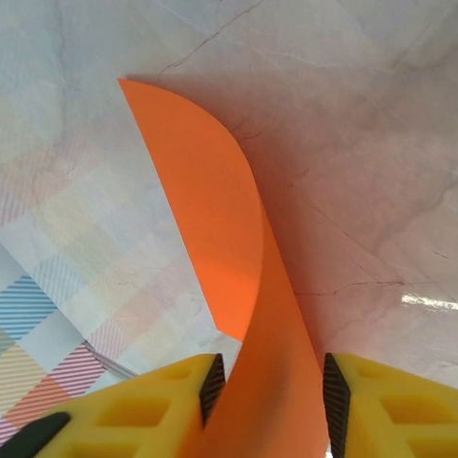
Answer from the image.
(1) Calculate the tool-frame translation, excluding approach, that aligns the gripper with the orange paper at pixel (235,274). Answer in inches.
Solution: left: 0.8 inches / down: 1.8 inches
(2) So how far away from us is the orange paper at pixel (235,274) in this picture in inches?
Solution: 8.5 inches
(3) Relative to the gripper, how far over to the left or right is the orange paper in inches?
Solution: left: 0.8 inches
